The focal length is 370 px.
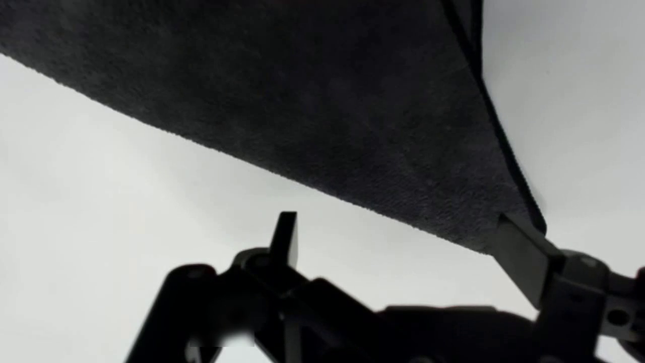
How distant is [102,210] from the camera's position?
8.07 inches

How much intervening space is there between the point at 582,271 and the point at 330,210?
0.130 metres

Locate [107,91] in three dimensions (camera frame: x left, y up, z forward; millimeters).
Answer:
(104, 44, 177)

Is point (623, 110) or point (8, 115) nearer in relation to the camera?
point (8, 115)

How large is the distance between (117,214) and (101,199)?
1.1 cm

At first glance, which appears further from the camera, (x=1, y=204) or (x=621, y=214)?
(x=621, y=214)

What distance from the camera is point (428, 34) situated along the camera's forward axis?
18.2cm

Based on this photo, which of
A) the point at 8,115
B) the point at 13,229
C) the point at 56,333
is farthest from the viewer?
the point at 56,333

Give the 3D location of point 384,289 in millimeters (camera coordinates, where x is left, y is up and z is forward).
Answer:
(-40, -70, 242)

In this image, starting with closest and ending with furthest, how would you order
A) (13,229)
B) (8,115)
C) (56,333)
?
(8,115)
(13,229)
(56,333)

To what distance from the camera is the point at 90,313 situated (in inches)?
9.07

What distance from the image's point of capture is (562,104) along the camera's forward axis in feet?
0.674

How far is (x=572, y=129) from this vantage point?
21.2 centimetres

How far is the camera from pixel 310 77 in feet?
0.608

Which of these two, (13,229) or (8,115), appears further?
(13,229)

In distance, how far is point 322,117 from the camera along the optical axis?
19.4 centimetres

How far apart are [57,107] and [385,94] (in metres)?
0.163

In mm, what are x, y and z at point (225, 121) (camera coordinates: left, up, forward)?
(51, 32, 191)

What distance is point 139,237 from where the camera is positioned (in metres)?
0.213

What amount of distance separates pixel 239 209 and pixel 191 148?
0.043 metres

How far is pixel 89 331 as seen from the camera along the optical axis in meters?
0.234

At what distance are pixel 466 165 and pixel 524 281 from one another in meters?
0.090

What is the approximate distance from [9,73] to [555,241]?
320mm
